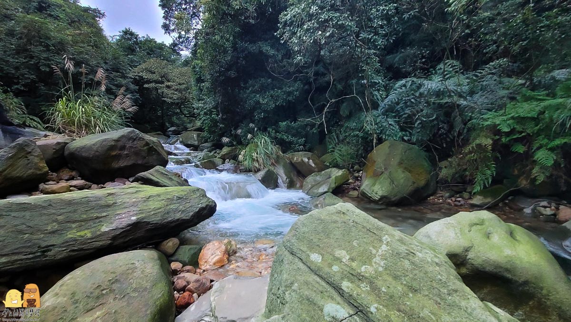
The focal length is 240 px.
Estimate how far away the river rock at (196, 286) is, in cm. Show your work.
Endpoints: (191, 292), (209, 278)
Real size ≈ 21.5 cm
Size in pixels = √((209 − 191)² + (292 − 278)²) = 23 px
Distance from the camera = focal length × real size / size in pixels = 240 × 21.5 / 23 = 224.3 cm
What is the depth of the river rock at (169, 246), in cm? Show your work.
Endpoints: (177, 238), (165, 255)
Real size ≈ 26.0 cm
Size in pixels = √((177 − 165)² + (255 − 238)²) = 21 px
Distance from the camera = focal length × real size / size in pixels = 240 × 26.0 / 21 = 297.1 cm
